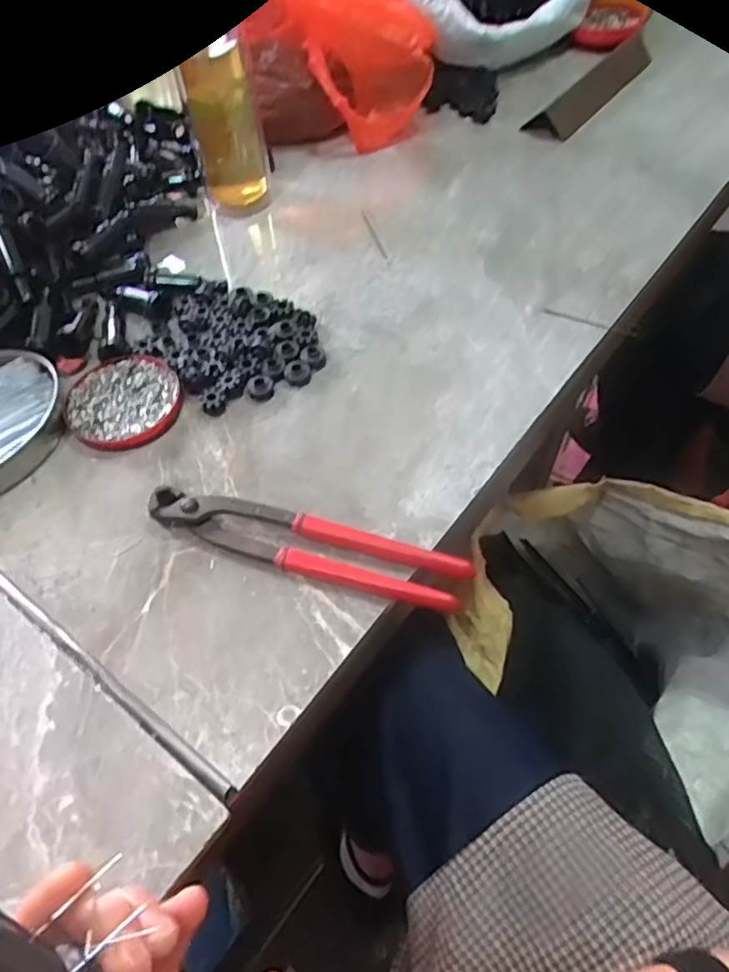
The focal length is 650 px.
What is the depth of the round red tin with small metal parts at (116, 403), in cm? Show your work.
Edge pixels: (64, 403), (182, 403)
Actual size across the line of sight ≈ 8.5 cm
Size in pixels = 182 - 64 = 118 px
Depth = focal length · actual size / size in pixels = 650 · 8.5 / 118 = 46.8 cm
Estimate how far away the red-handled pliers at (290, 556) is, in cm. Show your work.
Edge pixels: (153, 492), (471, 577)
Actual size across the line of sight ≈ 20.4 cm
Size in pixels = √((471 - 153)² + (577 - 492)²) = 329 px
Depth = focal length · actual size / size in pixels = 650 · 20.4 / 329 = 40.3 cm
